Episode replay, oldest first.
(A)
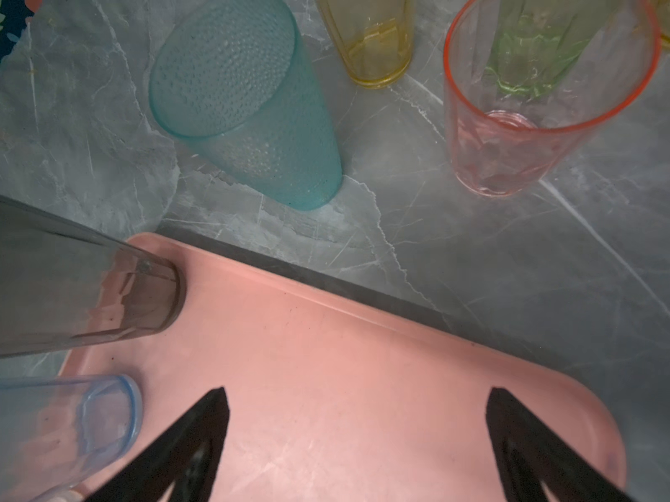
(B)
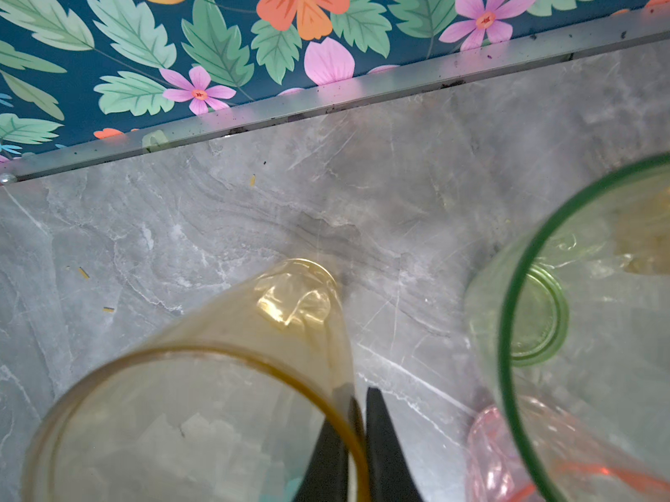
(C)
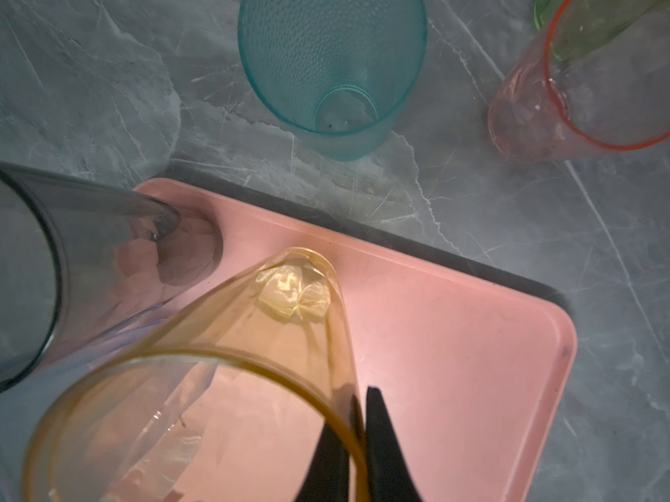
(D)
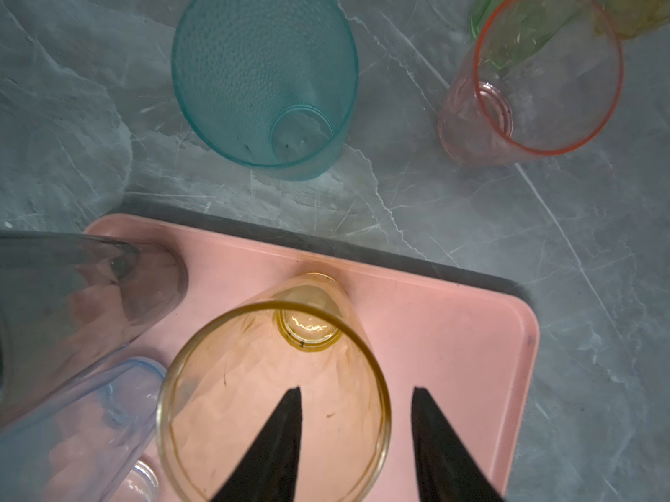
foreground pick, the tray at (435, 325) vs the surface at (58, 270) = the surface at (58, 270)
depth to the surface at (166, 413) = 10.5 cm
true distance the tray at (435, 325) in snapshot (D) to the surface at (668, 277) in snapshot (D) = 22.2 cm
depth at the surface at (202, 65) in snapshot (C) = 23.6 cm
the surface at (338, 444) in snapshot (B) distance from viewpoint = 7.0 cm
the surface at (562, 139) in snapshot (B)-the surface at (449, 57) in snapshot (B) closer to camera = the surface at (562, 139) in snapshot (B)
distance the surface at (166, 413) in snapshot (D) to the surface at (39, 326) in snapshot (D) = 6.1 cm
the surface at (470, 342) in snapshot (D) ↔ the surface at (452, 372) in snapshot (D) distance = 2.9 cm
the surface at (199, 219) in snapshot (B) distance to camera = 25.8 cm
